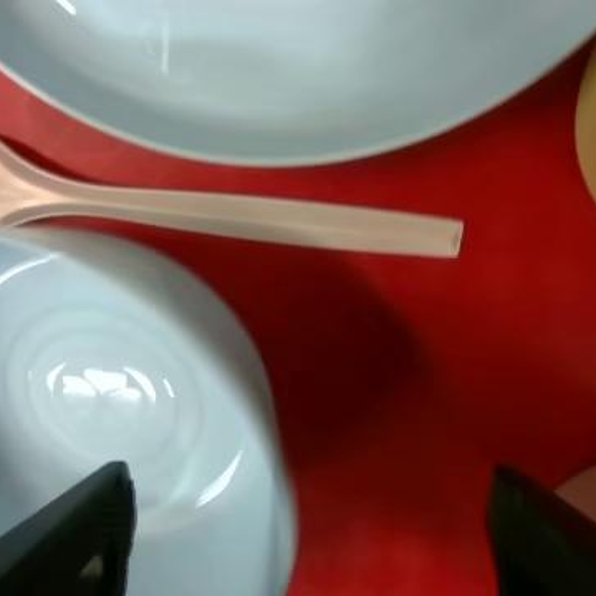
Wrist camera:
Estimate how far the red tray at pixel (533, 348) sits to the left or right of the gripper tips.
A: 6.0cm to the right
B: 6.0cm to the left
A
Approach-axis distance from fingertips to the red tray, please.
A: 5.4cm
B: 8.8cm
C: 14.1cm
D: 3.4cm
A
